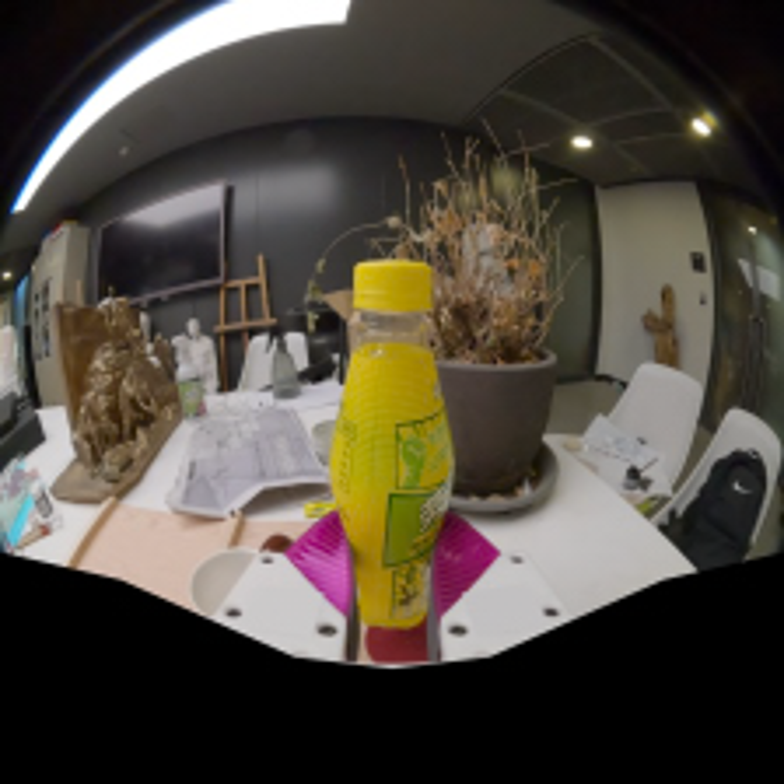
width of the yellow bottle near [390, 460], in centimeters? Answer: 4.2 centimeters
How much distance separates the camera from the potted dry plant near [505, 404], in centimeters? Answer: 34.5 centimeters
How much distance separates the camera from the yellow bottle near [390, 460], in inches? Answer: 3.9 inches
